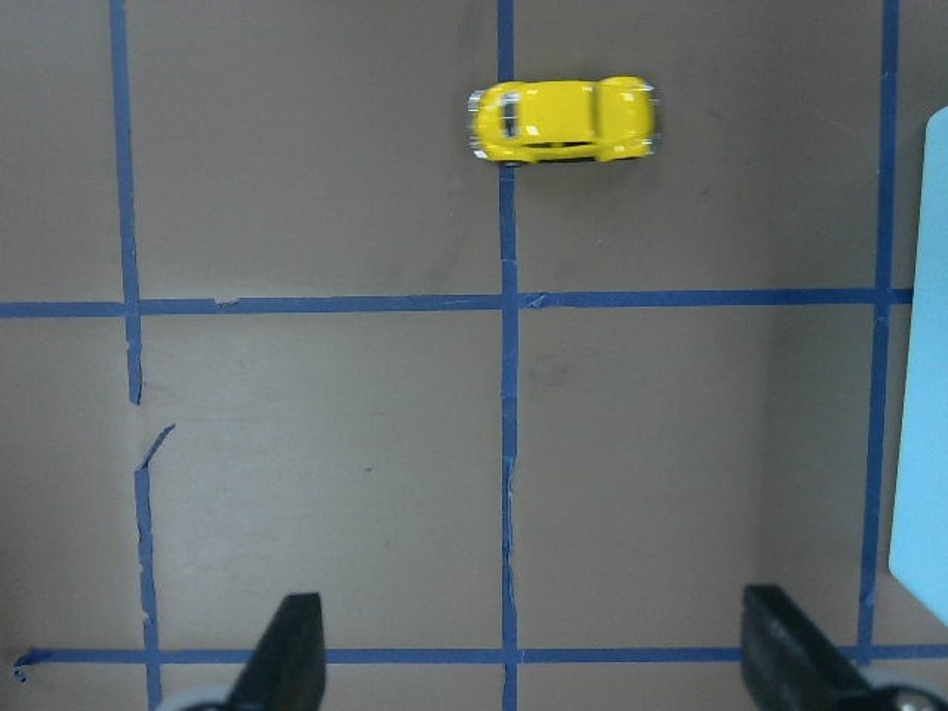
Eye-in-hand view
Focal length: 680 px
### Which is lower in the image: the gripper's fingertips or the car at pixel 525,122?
the gripper's fingertips

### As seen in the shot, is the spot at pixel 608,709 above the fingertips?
no

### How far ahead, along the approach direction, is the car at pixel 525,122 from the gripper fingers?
257 millimeters

